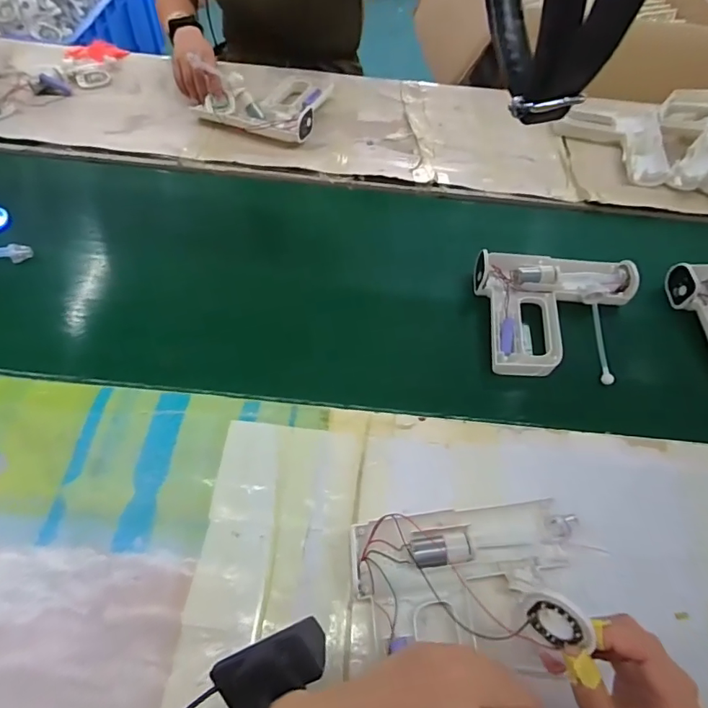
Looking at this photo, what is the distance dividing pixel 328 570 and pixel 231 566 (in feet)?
0.297

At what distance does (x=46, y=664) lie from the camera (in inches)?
15.69

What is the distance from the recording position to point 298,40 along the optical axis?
100.9 cm

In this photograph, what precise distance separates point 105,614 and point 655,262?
883 millimetres

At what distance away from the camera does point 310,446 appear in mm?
502

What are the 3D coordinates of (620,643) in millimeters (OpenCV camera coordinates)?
(168, 182, 296)

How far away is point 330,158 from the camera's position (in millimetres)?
802

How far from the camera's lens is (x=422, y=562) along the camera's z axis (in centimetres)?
42.7

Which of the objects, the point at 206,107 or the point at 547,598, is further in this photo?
the point at 206,107

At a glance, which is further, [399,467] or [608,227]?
[608,227]

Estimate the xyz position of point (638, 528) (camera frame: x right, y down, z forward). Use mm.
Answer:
(294, 181, 486)

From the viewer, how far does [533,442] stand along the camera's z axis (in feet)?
1.713

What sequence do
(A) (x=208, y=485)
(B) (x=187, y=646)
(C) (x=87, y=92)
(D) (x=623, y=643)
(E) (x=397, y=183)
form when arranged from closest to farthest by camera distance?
(D) (x=623, y=643) → (B) (x=187, y=646) → (A) (x=208, y=485) → (E) (x=397, y=183) → (C) (x=87, y=92)

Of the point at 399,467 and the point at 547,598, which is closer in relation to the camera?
the point at 547,598

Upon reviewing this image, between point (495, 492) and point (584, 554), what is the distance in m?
0.102

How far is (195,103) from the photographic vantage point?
2.787ft

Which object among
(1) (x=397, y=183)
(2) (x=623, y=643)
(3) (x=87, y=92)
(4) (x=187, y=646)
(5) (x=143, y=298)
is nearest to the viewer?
(2) (x=623, y=643)

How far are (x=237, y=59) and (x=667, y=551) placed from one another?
1174 millimetres

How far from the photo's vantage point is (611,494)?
19.74 inches

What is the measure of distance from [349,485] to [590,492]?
25.6cm

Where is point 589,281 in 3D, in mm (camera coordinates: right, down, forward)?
(326, -100, 651)

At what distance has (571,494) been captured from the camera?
0.492 m

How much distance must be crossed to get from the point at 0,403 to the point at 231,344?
321 millimetres
